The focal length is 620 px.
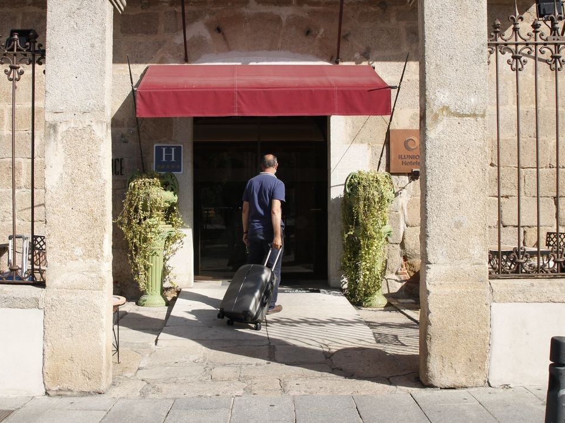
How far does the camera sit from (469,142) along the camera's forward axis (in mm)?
4641

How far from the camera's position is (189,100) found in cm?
694

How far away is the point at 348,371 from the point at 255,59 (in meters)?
4.75

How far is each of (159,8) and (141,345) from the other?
15.4 feet

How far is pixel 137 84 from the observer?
25.4 feet

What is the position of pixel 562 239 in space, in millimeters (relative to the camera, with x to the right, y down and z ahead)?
(3468, 352, 7853)

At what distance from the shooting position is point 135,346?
225 inches

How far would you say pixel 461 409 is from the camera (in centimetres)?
424

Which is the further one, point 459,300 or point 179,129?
point 179,129

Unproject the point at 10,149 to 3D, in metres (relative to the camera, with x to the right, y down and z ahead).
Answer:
(-3.58, -0.82, 7.95)

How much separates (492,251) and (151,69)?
4851 mm

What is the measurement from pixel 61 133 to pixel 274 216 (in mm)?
2613

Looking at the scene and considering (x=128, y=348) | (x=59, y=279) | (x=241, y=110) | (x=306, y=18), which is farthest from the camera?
(x=306, y=18)

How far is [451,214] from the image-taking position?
182 inches

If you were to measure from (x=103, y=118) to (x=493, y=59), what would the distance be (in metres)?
5.42

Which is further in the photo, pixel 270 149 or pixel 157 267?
pixel 270 149

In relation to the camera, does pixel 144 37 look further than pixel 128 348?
Yes

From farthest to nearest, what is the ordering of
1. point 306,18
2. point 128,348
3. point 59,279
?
point 306,18
point 128,348
point 59,279

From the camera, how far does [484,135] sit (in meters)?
4.65

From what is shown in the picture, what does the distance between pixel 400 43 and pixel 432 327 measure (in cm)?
486

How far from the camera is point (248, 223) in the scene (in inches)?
266

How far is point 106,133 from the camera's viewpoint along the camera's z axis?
4.47 metres

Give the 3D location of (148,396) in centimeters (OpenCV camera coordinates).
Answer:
(-99, 136, 449)
